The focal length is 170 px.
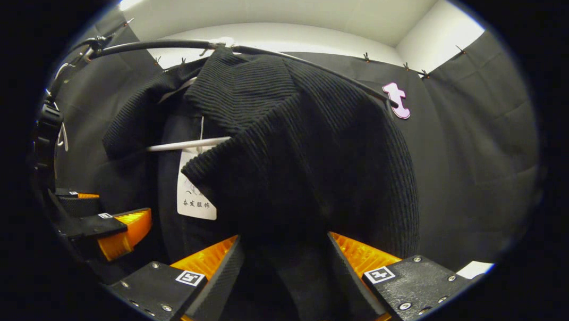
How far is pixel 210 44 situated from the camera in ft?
0.573

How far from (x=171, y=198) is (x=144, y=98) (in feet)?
0.452

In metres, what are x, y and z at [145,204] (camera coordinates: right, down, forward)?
(-0.173, 0.064, 0.152)

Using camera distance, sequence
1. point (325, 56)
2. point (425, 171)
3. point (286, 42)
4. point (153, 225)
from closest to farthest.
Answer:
point (153, 225) → point (425, 171) → point (325, 56) → point (286, 42)

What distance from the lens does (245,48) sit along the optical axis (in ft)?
0.665

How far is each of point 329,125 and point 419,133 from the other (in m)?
1.046

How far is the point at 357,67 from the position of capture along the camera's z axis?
2.913 ft

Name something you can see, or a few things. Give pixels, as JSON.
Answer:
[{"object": "hanger bar", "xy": [187, 145]}, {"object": "jacket", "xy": [312, 146]}]

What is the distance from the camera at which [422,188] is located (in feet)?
2.376

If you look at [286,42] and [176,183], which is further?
[286,42]

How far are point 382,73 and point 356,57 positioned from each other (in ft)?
0.746

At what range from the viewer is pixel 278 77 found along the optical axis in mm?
121

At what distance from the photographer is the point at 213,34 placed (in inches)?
58.52

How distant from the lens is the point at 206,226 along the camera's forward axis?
155 mm

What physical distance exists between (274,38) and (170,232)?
2.251 m

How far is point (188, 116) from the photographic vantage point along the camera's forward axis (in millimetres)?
172

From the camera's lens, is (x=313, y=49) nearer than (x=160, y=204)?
No

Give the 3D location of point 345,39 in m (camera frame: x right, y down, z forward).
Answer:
(0.825, -1.810, 1.608)
